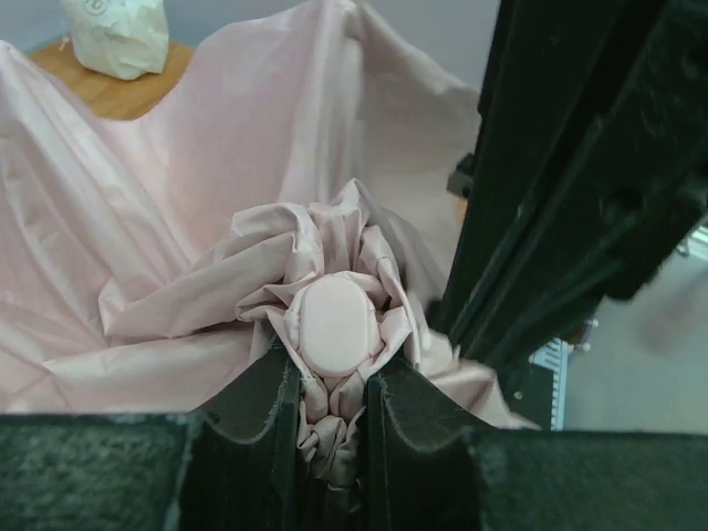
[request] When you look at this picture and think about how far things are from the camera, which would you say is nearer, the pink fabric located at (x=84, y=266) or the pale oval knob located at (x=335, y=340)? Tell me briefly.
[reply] The pale oval knob is nearer.
